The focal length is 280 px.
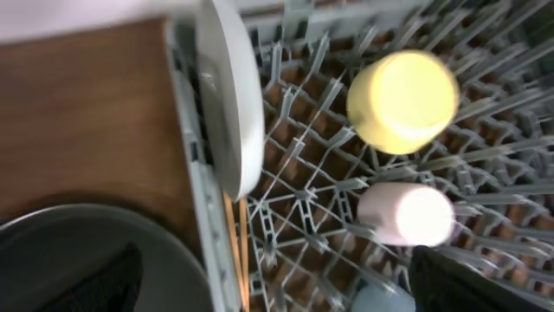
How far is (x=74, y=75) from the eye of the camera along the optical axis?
1.273ft

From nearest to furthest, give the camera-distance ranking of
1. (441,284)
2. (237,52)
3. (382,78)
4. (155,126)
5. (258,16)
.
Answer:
(441,284), (237,52), (382,78), (258,16), (155,126)

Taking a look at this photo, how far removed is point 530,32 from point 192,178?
0.47 metres

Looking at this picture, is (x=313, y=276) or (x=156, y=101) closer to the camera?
(x=313, y=276)

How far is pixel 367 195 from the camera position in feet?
1.08

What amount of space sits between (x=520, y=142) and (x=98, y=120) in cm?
56.1

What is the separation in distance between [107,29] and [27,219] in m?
0.27

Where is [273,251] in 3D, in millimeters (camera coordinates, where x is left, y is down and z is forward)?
(1, 117, 340)

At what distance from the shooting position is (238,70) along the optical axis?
0.636 ft

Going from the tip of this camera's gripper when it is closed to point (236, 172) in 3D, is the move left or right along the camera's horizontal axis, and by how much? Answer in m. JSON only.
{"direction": "left", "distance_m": 0.032}

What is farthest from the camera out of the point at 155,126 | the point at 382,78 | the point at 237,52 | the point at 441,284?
the point at 155,126

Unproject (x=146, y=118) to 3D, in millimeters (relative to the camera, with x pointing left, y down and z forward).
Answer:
(174, -50, 381)

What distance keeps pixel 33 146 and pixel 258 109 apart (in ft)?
1.15

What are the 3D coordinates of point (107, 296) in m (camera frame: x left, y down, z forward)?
(0.047, 0.040, 0.078)

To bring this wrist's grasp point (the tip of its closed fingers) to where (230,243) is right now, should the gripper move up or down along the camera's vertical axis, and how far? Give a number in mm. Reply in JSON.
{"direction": "down", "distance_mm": 68}

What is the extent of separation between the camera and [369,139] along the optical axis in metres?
0.33

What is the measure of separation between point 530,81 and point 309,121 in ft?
1.06

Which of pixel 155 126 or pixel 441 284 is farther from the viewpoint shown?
pixel 155 126

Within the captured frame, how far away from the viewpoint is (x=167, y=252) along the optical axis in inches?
13.77

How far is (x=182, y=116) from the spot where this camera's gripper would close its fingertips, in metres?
0.22

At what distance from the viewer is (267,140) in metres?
0.37

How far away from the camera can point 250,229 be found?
0.35 meters

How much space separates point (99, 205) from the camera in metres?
0.35

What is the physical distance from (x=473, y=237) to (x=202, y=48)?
1.322 ft

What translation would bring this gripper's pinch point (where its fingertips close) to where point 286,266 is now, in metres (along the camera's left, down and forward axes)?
(-0.014, 0.101, 0.248)

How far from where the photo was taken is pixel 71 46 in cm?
39.5

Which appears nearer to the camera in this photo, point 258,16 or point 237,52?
point 237,52
